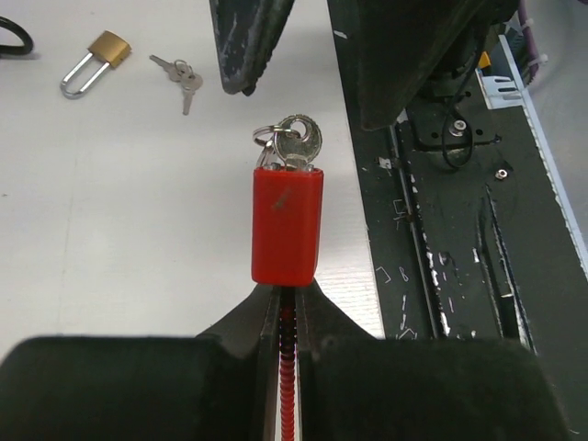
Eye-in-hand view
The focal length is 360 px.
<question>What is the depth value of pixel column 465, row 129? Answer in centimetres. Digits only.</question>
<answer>30.7</answer>
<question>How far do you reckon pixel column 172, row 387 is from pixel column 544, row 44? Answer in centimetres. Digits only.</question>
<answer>45.3</answer>
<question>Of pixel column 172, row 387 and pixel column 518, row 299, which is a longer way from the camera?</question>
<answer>pixel column 518, row 299</answer>
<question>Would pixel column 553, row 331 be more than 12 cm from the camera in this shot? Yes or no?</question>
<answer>Yes</answer>
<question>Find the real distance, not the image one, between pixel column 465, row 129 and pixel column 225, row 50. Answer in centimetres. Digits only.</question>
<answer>27.6</answer>
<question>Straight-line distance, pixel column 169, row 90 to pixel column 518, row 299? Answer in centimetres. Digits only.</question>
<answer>34.3</answer>
